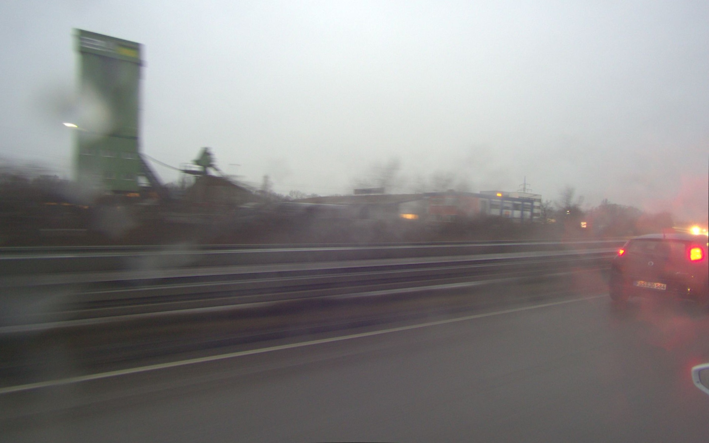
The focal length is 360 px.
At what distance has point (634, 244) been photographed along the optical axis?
20.1 feet

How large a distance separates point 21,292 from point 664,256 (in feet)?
30.9

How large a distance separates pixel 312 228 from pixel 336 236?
1.55 metres

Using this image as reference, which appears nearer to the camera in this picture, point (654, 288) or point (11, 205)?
point (654, 288)

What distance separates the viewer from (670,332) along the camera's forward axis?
535 cm

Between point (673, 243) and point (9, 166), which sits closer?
point (673, 243)

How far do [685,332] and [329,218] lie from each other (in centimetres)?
1992

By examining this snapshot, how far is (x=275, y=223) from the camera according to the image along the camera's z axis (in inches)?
907

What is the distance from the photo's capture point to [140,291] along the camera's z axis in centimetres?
474

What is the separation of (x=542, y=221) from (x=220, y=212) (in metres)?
38.5

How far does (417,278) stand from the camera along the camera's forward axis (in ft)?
22.9

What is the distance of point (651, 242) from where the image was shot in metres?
6.04

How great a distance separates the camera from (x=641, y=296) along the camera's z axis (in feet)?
19.4

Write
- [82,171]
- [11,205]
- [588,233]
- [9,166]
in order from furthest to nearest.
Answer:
[82,171]
[9,166]
[11,205]
[588,233]

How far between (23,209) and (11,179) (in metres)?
4.70

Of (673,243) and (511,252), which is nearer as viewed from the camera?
(673,243)

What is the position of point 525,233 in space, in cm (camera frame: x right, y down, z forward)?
(1530, 82, 3304)

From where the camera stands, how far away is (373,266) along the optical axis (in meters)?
7.30

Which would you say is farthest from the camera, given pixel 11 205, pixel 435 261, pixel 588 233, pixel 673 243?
pixel 11 205

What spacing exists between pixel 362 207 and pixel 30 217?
1740 cm

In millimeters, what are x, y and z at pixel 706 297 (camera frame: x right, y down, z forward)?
(5681, 1152, 5920)

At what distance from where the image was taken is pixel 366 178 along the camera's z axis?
3010 centimetres

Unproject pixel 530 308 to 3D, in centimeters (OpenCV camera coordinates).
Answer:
(317, 149, 666)
